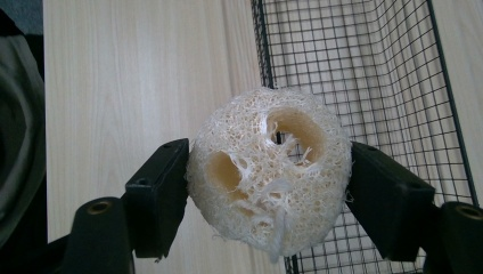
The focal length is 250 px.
**Question:** will need to grip the loofah sponge at pixel (269, 198), how wide is it
(in mm)
**Answer:** Approximately 55 mm.

**Question:** How far does the camera sit from the loofah sponge at pixel (269, 198)? (in mm)
**Answer:** Approximately 78 mm.

